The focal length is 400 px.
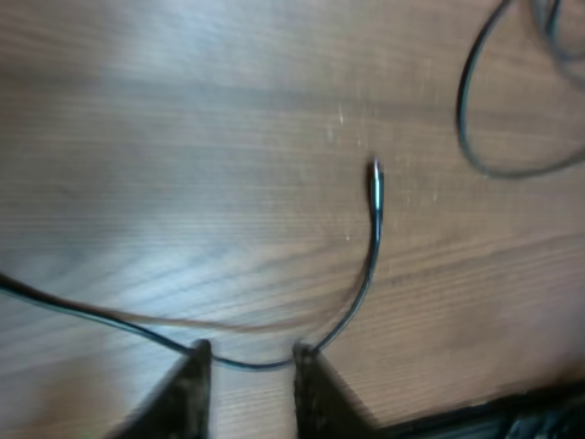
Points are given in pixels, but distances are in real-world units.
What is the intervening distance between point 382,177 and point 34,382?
0.25 m

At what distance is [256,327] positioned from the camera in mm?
270

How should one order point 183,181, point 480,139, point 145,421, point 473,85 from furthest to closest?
point 480,139 > point 473,85 > point 183,181 > point 145,421

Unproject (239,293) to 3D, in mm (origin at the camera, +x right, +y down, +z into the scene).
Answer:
(-34, 47, 252)

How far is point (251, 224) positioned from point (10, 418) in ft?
0.62

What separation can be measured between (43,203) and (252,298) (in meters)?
0.14

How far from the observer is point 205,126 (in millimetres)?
200

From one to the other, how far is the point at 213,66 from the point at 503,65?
0.18 meters

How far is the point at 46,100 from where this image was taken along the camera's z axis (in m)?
0.17

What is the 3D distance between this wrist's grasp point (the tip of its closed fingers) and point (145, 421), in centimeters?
4.0

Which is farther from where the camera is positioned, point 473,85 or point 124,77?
point 473,85

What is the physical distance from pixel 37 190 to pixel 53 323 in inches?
3.14

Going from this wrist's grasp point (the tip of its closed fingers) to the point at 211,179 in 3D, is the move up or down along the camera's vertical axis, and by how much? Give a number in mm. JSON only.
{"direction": "up", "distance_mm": 55}

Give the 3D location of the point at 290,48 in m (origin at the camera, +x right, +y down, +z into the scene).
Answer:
(-0.001, -0.086, 0.200)

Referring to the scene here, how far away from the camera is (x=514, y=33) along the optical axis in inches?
9.89

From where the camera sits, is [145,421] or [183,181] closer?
[145,421]

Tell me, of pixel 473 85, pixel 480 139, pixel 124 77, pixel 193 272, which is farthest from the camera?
pixel 480 139

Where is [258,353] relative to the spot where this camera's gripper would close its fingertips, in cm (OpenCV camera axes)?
(-1.5, 6.1, 18.6)

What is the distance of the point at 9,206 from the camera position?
178 millimetres

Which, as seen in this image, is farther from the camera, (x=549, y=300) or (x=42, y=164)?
(x=549, y=300)

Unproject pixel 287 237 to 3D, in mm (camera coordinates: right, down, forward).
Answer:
(-4, 11, 248)

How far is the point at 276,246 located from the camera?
248mm

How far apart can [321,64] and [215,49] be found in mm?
57

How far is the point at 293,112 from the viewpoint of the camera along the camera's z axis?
0.707 feet

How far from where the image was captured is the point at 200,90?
192 millimetres

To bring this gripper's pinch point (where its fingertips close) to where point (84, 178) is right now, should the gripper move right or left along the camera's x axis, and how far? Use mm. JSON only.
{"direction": "left", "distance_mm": 93}

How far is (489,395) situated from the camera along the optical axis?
1.419ft
